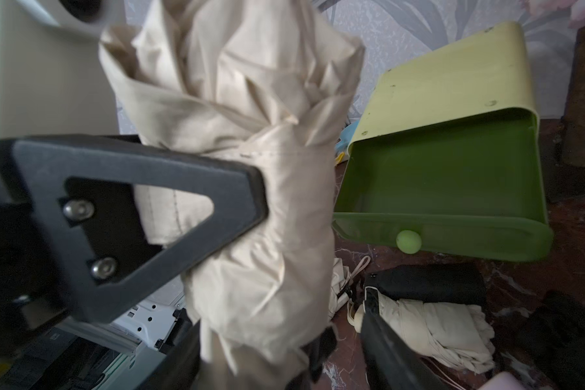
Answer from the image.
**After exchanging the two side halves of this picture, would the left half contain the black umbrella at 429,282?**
yes

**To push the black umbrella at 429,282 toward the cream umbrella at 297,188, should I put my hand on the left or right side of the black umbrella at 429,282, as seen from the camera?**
right

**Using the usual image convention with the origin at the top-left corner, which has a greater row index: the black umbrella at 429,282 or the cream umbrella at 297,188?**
the black umbrella

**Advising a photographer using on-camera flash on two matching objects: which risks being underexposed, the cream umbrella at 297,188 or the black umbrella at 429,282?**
the black umbrella

